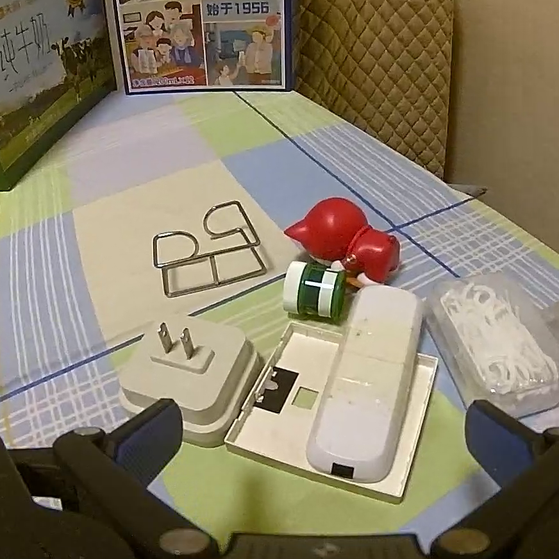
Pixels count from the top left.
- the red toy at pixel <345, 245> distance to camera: 30.4 cm
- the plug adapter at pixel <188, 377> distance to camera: 22.5 cm
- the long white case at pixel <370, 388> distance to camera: 23.1 cm
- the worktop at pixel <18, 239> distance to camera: 34.7 cm
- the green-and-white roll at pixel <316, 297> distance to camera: 27.6 cm
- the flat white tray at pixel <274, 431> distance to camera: 23.4 cm
